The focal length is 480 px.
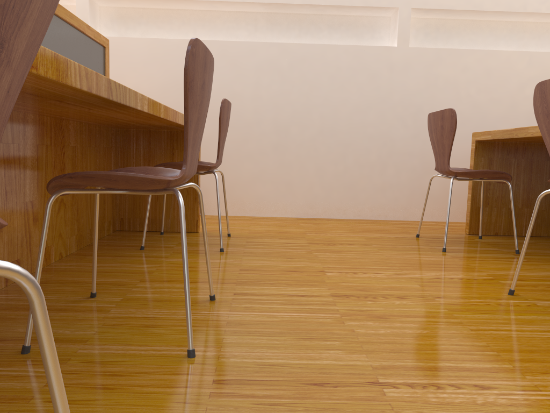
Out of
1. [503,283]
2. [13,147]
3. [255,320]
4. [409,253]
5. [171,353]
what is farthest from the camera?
[409,253]

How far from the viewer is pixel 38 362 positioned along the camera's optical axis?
3.24ft

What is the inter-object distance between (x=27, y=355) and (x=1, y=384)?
0.42 ft

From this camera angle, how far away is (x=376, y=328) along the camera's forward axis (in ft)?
4.08

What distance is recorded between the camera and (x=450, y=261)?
2.09 metres

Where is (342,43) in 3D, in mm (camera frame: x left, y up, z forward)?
(-498, 1192, 3494)

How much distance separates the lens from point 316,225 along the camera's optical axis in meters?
3.05

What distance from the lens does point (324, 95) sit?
332 cm

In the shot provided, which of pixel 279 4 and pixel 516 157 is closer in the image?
pixel 516 157

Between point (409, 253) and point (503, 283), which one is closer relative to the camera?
point (503, 283)

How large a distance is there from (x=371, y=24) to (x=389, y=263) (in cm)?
216

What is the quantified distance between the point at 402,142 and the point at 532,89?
973 mm

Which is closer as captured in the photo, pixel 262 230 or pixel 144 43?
pixel 262 230

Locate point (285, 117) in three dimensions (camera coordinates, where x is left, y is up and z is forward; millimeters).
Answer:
(-73, 621, 3329)

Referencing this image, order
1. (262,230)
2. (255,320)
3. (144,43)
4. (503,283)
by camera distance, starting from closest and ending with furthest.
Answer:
(255,320)
(503,283)
(262,230)
(144,43)

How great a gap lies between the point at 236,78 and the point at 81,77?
2448 mm

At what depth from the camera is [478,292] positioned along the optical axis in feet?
5.30

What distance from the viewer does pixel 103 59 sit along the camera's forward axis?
247 cm

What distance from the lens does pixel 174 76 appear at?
329cm

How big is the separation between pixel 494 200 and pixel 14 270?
2886 mm

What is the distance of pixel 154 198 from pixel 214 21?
1568mm

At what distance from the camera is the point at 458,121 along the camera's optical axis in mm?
3351

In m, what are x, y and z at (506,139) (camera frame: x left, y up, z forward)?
(-1.22, 0.35, 2.52)
